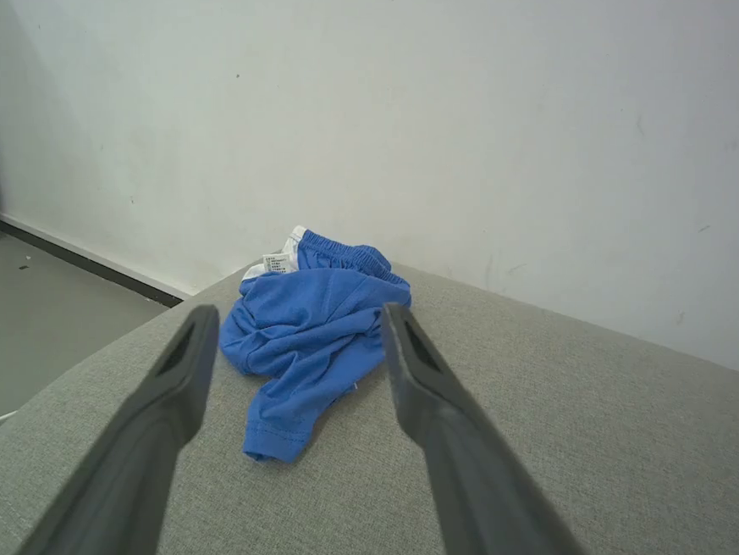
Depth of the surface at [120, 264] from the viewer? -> Somewhere near 107.7cm.
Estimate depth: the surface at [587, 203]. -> Looks like 61.6cm.
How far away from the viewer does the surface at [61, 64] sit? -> It's about 86.5cm away.
